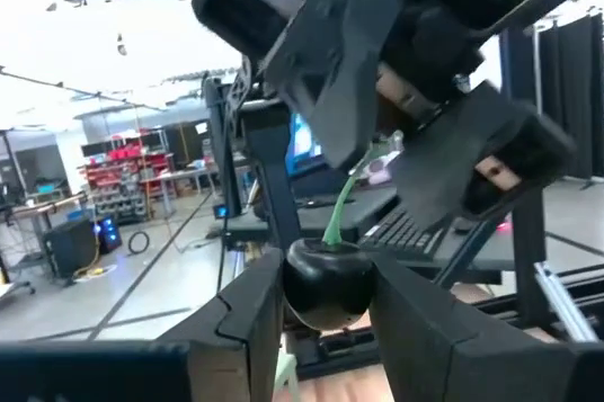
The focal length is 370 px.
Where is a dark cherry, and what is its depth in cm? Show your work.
Location: (325, 283)
Opposite edges: (284, 264), (358, 249)
Size in the image = √((358 − 284)² + (264 − 249)²) = 76 px
Actual size ≈ 1.9 cm
Distance from the camera = focal length × actual size / size in the image = 370 × 1.9 / 76 = 9.2 cm
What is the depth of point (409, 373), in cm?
7.5
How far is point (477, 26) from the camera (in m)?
0.16
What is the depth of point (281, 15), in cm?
16.5
